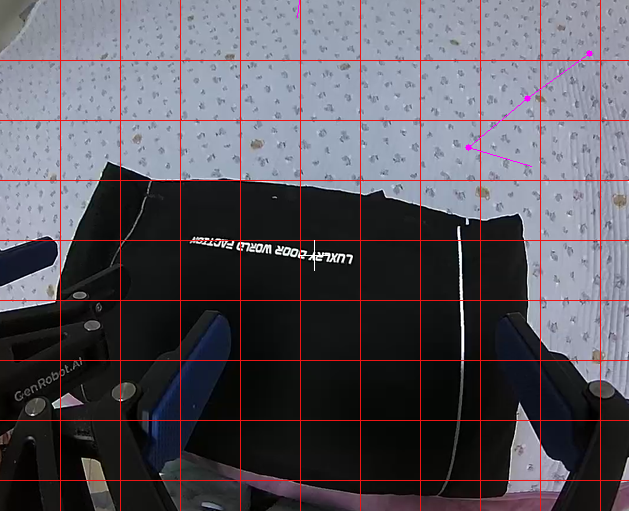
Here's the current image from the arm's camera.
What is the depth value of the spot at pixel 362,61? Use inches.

21.7 inches

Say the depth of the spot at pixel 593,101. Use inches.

16.8 inches

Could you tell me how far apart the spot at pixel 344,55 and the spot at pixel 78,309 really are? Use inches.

22.8 inches

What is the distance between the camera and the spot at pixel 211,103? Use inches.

22.9 inches

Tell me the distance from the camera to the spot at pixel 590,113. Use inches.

16.8 inches

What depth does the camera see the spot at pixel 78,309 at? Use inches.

6.5 inches

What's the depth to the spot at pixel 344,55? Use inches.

22.2 inches

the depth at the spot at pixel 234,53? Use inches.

24.2 inches

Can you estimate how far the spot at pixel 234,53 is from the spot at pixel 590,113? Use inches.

26.2 inches

